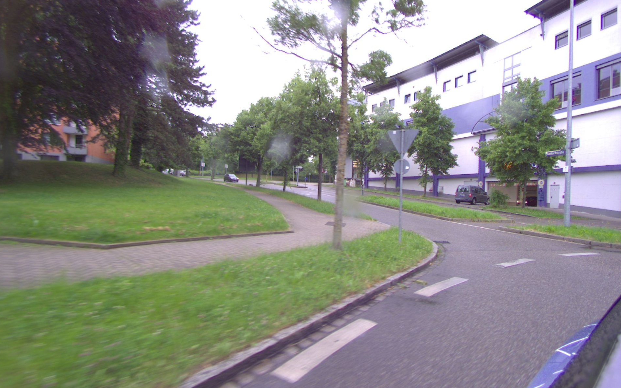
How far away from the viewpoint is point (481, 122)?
126ft

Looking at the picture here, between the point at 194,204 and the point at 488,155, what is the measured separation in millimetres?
25916

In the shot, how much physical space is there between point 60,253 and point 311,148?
15.7 meters

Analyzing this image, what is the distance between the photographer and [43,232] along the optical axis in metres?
6.26

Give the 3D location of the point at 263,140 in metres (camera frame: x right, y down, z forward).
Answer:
(-4.24, -4.65, 29.38)

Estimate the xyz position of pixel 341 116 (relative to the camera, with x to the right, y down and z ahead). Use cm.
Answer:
(64, -155, 675)

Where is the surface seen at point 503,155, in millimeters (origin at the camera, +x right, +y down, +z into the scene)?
(15015, -2864, 25324)

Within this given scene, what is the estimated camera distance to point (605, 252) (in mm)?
8859

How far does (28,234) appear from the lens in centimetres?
618

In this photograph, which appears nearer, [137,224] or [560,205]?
[137,224]

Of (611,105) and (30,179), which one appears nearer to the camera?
(30,179)

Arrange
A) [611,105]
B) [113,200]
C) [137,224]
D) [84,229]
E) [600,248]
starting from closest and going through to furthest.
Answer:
[84,229] → [137,224] → [600,248] → [113,200] → [611,105]

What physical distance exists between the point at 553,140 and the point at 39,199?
95.9ft

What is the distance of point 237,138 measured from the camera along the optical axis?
3690 centimetres

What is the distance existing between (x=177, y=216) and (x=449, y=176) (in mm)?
40258

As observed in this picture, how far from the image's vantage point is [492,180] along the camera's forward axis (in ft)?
125

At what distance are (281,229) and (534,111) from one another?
23704 mm

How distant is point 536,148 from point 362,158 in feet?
85.5

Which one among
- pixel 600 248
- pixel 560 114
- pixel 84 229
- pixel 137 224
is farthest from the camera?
pixel 560 114

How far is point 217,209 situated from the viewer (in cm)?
1055

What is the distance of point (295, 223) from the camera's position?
12012 mm

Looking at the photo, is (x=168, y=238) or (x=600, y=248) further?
(x=600, y=248)

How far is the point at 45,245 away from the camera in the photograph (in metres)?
5.78
